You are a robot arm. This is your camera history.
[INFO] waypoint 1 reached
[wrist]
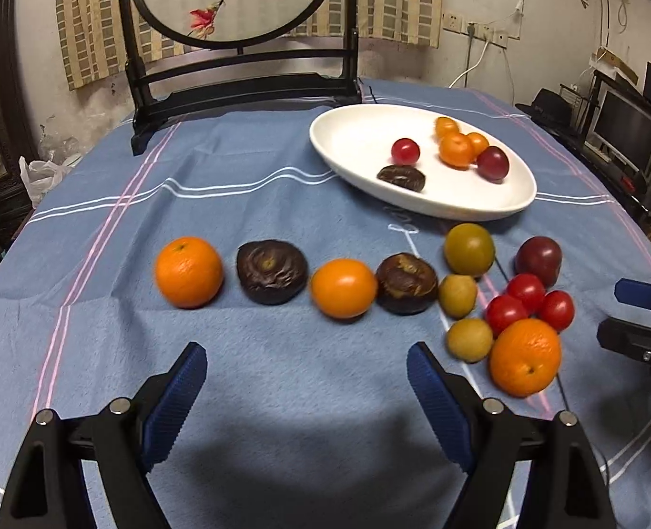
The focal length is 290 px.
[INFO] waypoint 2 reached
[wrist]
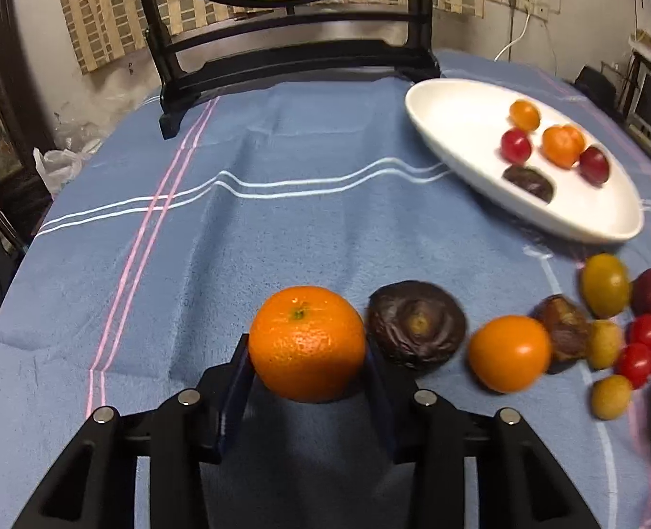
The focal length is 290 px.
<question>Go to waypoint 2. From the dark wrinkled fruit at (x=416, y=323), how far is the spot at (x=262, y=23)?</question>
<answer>368 millimetres.</answer>
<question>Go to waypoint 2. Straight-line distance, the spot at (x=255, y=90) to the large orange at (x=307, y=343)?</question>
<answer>361 millimetres.</answer>
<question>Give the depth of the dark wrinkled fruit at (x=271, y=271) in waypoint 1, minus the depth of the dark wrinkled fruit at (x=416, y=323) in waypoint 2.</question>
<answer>57 millimetres.</answer>
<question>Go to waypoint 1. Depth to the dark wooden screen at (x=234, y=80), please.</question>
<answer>377 millimetres.</answer>
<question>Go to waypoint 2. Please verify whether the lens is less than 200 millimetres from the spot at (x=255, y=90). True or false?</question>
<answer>False.</answer>
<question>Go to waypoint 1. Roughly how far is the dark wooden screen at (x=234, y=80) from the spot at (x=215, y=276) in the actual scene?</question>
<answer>368 millimetres.</answer>
